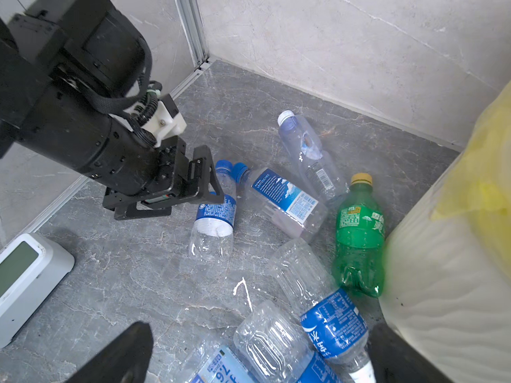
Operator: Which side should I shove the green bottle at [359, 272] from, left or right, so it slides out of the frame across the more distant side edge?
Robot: right
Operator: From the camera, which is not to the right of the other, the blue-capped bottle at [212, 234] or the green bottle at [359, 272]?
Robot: the blue-capped bottle
